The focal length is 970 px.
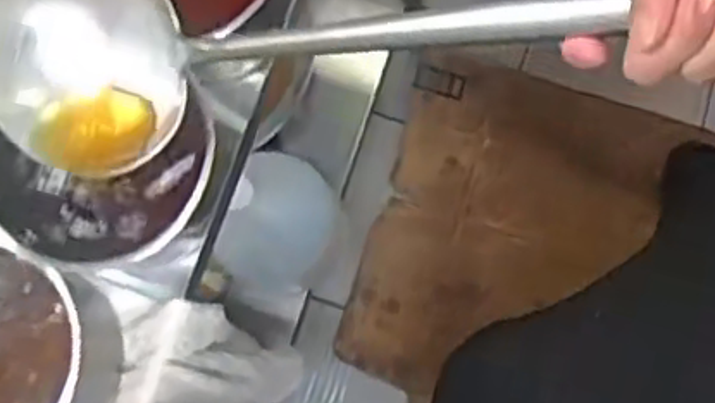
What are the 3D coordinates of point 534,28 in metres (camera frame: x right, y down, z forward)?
(0.085, -0.083, 0.457)

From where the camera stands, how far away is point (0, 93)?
2.067ft

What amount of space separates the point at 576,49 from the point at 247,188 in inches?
23.90

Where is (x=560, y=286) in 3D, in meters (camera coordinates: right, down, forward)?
(0.332, 0.138, 1.571)

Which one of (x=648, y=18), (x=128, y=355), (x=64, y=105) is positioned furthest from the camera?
(x=128, y=355)

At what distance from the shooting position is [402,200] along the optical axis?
152.5 cm

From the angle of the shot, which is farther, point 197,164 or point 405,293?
point 405,293

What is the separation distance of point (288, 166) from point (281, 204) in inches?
3.79

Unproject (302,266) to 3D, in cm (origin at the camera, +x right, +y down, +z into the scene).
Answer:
(-6.3, 7.5, 116.8)

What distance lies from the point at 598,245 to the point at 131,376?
1019 millimetres

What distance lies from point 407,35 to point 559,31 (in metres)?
0.084

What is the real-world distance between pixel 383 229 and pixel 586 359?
2.387ft

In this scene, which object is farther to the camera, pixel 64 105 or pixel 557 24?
pixel 64 105

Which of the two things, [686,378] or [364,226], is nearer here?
[686,378]

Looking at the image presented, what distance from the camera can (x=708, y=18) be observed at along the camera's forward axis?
1.294 ft

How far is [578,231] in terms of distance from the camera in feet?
5.155

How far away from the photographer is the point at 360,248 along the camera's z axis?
1.504 m

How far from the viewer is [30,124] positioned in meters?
0.640

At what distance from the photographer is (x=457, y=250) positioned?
153.2 centimetres

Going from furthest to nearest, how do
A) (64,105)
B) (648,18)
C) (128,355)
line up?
(128,355) > (64,105) > (648,18)

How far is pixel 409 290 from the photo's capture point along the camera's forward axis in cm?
149.8

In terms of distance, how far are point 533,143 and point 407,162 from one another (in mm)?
216

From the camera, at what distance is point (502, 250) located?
1548 millimetres
